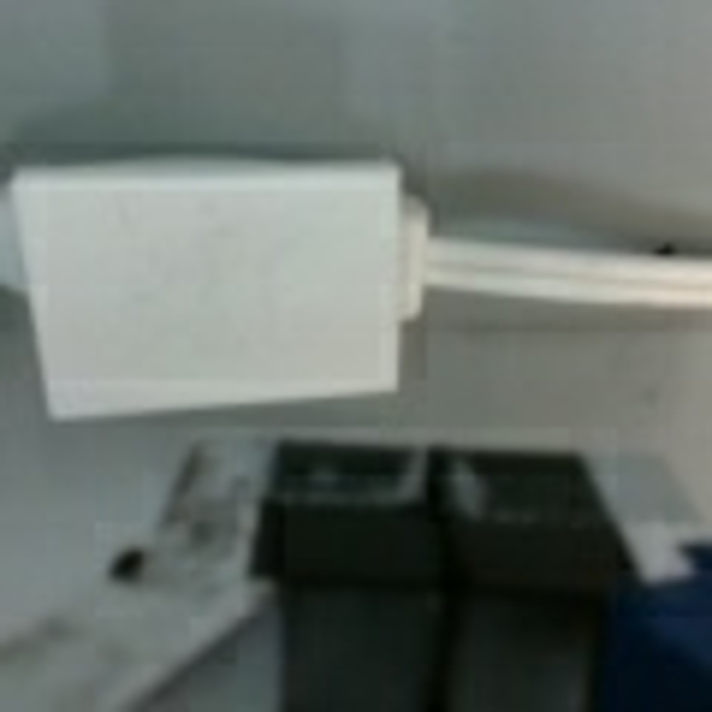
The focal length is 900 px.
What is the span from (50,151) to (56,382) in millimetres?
36

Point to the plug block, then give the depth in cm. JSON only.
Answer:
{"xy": [216, 281], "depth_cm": 10.8}

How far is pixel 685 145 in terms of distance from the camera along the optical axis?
12.8 cm

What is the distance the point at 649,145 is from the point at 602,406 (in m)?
0.042

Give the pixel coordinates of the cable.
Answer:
(566, 275)

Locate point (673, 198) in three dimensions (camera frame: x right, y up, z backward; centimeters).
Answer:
(4.2, 2.7, -13.1)

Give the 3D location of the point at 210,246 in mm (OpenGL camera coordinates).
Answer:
(-21, 16, -106)

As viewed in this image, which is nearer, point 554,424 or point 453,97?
point 453,97

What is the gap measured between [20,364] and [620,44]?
101 mm

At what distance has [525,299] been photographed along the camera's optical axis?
139 millimetres

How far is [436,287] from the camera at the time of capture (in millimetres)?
137

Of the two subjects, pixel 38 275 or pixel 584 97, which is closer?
pixel 38 275

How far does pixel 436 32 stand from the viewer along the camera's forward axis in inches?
4.74

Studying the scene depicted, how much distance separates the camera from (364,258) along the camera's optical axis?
11.1 centimetres

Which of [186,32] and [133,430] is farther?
[133,430]

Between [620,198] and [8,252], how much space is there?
8.5 centimetres

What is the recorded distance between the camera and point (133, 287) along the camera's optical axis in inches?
4.18

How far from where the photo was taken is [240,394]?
0.116m

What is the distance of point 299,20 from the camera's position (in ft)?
0.392
